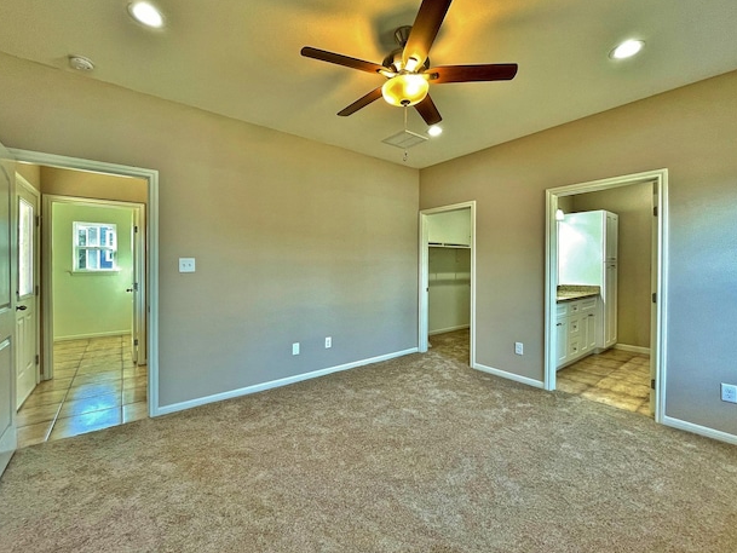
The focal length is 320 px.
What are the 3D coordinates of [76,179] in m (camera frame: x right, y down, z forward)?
(-3.32, -1.11, 3.71)

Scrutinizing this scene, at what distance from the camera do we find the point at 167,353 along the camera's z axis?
111 inches

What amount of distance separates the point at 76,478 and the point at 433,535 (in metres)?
2.12

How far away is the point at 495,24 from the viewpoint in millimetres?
1829

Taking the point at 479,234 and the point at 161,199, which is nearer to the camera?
the point at 161,199

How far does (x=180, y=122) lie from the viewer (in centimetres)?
284

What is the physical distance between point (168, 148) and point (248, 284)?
4.53 feet

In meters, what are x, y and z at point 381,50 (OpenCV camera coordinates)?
(0.09, -1.46, 2.05)

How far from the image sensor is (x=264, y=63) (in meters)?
2.23

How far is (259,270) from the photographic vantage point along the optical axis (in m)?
3.32

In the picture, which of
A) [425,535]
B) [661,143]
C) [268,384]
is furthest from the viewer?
[268,384]

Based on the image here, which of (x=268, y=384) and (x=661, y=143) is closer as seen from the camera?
(x=661, y=143)

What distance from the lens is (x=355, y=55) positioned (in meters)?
2.11

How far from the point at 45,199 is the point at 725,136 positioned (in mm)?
6261

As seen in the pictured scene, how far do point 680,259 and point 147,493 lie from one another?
3999 mm

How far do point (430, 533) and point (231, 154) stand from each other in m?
3.29

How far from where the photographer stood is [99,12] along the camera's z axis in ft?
5.95

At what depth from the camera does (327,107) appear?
284 centimetres

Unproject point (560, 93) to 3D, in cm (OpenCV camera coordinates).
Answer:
(156, -148, 255)

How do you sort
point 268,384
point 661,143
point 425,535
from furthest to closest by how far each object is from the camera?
point 268,384
point 661,143
point 425,535

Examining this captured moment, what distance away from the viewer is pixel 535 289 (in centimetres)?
343

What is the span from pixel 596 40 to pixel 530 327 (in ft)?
8.35
